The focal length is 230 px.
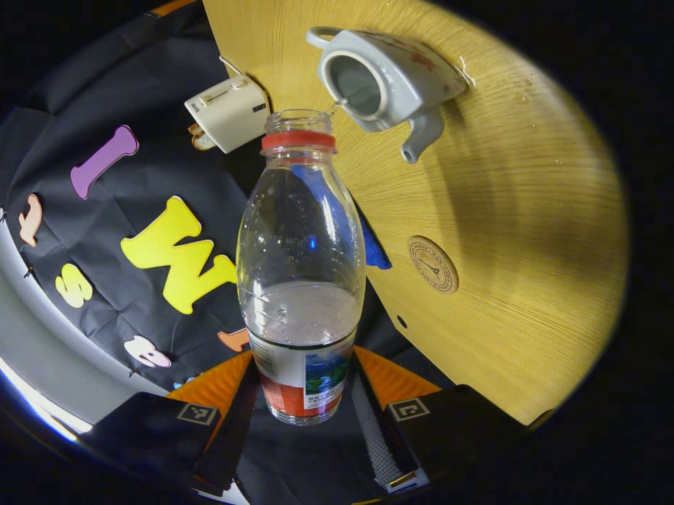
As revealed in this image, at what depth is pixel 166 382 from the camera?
2.158 ft

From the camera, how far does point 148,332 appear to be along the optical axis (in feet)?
1.887

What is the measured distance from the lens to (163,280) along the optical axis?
54.4 centimetres

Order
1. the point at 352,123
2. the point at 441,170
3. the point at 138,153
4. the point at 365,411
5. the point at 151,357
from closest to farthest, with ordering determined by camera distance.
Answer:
the point at 365,411 → the point at 441,170 → the point at 352,123 → the point at 138,153 → the point at 151,357

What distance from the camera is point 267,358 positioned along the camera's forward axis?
0.299ft

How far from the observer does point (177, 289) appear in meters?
0.557

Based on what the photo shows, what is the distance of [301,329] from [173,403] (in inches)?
2.76

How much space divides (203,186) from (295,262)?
1.914 ft

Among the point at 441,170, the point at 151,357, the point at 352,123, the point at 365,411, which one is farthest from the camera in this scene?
the point at 151,357

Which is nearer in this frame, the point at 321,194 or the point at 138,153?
the point at 321,194

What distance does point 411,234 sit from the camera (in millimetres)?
343

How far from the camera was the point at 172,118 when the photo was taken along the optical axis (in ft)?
1.362

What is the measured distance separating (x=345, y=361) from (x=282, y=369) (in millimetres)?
34

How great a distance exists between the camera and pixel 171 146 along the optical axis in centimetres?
44.4

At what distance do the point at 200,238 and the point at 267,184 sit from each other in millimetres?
574

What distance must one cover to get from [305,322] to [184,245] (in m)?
0.616

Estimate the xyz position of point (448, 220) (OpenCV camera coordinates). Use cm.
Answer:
(13.4, -4.3, 23.9)

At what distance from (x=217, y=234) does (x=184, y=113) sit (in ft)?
1.558

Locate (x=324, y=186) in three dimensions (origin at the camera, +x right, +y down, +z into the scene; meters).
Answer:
(-0.005, -0.030, 0.085)

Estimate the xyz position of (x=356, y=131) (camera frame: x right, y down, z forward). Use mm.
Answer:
(34, -193, 271)

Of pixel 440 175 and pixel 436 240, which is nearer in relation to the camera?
pixel 440 175

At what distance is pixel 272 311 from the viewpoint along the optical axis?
8.3cm

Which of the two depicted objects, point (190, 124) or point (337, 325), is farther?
point (190, 124)
